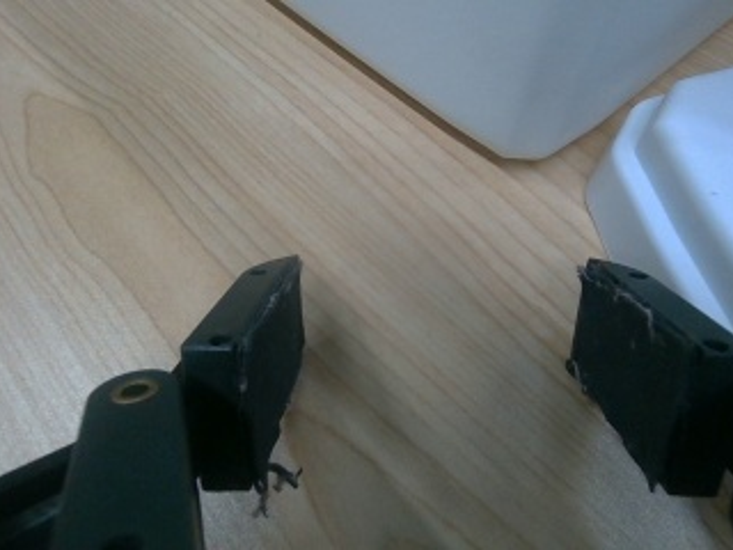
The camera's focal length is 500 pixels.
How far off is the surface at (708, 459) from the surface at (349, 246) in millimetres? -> 82
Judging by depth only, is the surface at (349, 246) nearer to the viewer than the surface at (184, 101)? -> Yes.
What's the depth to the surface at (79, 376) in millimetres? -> 108
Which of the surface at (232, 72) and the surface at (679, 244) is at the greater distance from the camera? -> surface at (232, 72)
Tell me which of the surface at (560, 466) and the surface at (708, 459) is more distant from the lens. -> surface at (560, 466)
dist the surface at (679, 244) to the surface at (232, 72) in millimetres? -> 132
